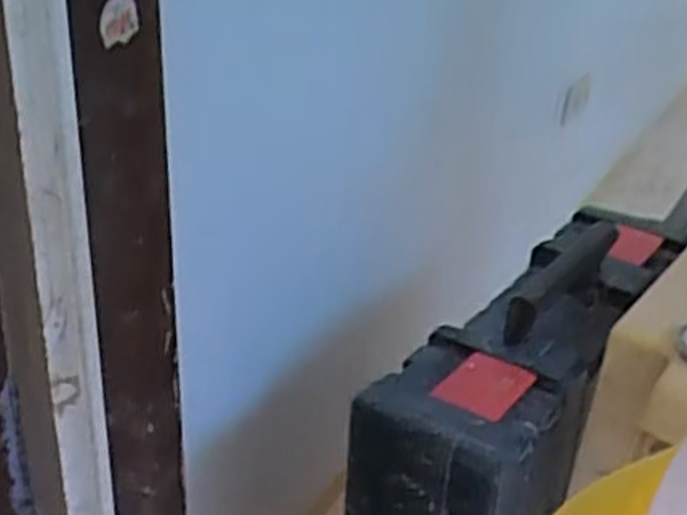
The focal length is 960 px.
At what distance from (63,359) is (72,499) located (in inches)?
3.85

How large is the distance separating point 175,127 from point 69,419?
0.259m

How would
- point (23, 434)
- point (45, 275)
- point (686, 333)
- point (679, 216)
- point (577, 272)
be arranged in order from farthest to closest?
point (679, 216)
point (577, 272)
point (686, 333)
point (23, 434)
point (45, 275)

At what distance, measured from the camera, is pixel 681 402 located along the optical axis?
806 mm

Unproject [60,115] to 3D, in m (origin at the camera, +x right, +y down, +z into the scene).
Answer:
(-0.128, -0.064, 0.439)

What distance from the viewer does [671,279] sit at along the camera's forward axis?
97.3 centimetres

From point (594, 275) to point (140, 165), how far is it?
621 millimetres

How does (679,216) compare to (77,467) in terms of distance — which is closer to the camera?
(77,467)

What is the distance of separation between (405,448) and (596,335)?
1.043 feet

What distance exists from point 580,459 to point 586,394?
2.43 inches

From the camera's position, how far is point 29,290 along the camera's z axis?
47.9cm

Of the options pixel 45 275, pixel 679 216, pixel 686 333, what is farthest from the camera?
pixel 679 216

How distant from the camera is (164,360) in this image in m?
0.630

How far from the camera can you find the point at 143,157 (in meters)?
0.548

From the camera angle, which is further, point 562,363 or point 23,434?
point 562,363

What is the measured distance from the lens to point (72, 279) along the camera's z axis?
492 millimetres

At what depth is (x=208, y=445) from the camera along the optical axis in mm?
1150

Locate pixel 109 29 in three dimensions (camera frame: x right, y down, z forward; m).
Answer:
(-0.119, -0.116, 0.495)

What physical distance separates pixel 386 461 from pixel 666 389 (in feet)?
0.813

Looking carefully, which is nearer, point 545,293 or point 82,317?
point 82,317

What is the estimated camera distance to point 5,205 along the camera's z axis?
457 millimetres

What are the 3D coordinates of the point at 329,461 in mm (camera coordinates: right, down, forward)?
(-21, 307, 1446)

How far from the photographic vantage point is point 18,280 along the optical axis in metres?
0.475
